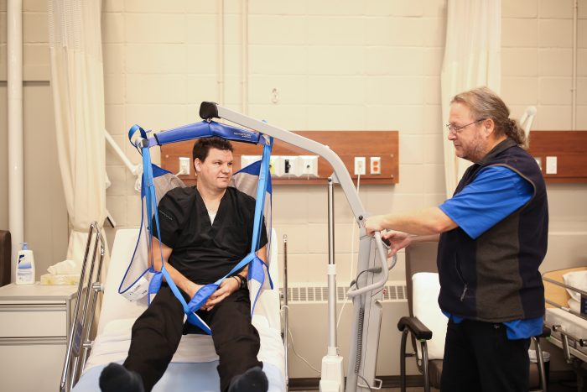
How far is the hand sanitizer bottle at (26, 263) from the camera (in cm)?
310.0
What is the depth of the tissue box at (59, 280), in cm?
306.1
